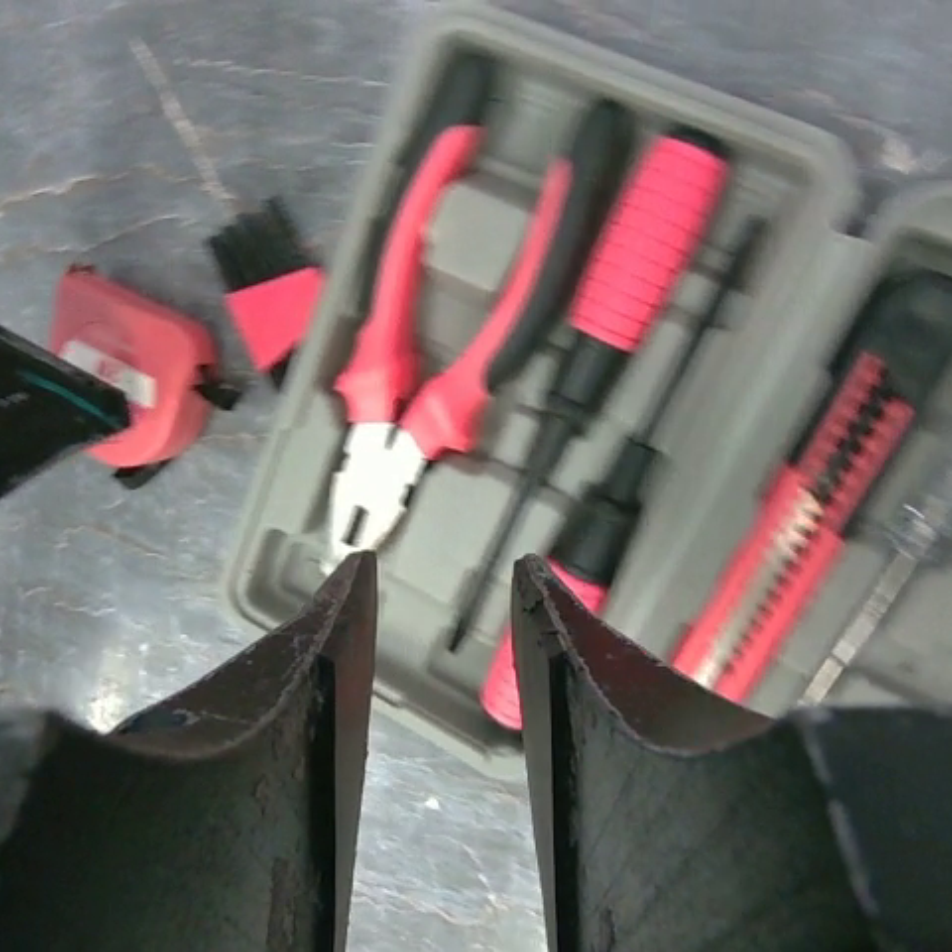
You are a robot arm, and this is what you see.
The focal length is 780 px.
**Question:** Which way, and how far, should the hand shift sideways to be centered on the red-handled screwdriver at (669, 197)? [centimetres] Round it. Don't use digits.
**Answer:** Right by six centimetres.

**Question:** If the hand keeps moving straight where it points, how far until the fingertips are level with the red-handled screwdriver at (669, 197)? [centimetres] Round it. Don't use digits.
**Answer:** Ten centimetres.

